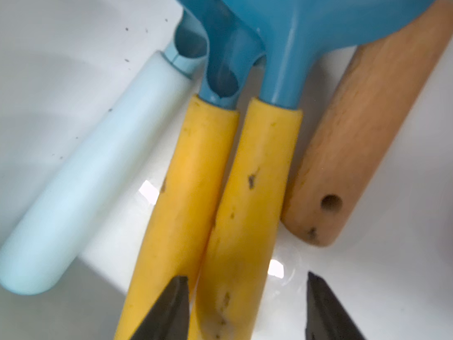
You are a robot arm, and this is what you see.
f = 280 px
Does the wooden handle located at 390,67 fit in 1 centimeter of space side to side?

no

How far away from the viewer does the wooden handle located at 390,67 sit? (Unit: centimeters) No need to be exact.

8 centimeters

